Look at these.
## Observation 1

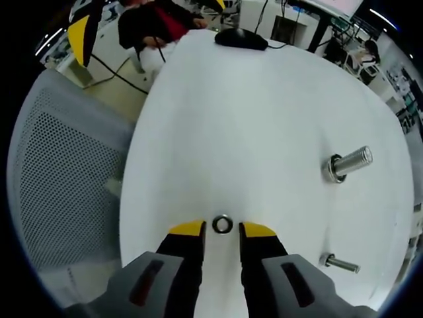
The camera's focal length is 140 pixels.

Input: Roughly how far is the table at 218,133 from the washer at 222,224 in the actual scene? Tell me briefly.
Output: Approximately 3.7 inches.
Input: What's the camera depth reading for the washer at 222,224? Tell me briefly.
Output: 4.8 inches from the camera.
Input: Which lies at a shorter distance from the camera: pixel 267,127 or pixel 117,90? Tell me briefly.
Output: Pixel 267,127, I think.
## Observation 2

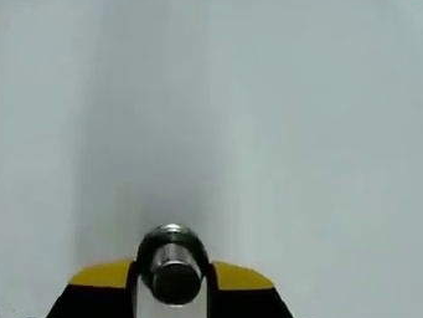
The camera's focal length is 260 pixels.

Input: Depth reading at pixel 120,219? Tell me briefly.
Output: It's roughly 5.7 inches from the lens.
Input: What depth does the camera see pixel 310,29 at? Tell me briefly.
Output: About 7.9 inches.
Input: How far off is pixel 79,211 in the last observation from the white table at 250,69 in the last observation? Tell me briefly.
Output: Around 5.9 inches, point to point.
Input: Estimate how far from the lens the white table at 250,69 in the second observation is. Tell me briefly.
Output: It's about 7.1 inches away.
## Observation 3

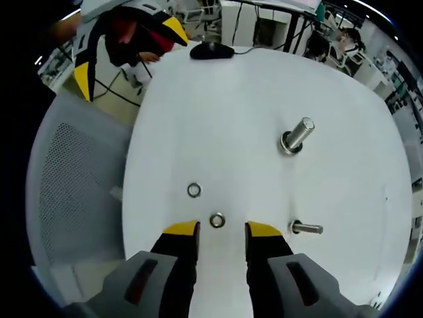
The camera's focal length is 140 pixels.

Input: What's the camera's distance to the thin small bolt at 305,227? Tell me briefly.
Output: Estimated at 4.9 inches.
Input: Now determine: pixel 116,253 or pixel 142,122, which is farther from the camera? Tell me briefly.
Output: That would be pixel 142,122.
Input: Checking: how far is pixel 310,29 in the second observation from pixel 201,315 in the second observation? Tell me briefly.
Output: Approximately 9.2 inches.
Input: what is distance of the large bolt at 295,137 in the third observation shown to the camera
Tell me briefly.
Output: Somewhere near 6.0 inches.
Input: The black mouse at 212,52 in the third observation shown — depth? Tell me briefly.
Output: The black mouse at 212,52 in the third observation shown sits about 10.2 inches away.
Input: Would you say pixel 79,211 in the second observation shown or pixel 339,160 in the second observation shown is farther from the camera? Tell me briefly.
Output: Pixel 339,160 in the second observation shown is the farther one.
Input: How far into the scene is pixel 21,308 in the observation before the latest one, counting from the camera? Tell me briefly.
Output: Estimated at 4.7 inches.
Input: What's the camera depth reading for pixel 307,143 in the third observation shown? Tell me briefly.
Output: That's 7.6 inches.
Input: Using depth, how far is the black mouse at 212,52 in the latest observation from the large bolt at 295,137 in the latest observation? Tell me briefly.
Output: It's about 10.9 inches.
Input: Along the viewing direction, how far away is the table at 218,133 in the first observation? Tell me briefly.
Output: It's about 6.0 inches away.
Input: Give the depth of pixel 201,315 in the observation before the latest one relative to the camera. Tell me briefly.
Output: That's 5.6 inches.
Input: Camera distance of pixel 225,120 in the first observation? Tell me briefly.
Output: 6.2 inches, roughly.
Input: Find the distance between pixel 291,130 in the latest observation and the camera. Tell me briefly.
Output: I'd estimate 7.9 inches.
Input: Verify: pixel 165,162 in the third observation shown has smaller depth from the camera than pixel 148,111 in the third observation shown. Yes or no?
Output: Yes
